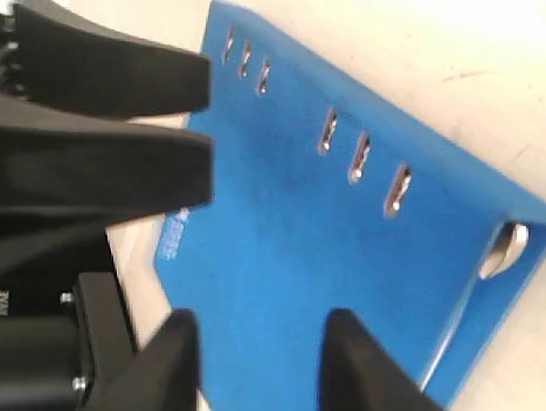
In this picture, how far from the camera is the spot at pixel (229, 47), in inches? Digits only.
10
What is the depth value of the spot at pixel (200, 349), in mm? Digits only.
97
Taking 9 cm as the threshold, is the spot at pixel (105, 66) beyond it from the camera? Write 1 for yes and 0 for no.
1
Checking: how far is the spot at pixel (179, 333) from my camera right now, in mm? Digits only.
103
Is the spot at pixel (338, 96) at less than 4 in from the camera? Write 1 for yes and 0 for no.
0
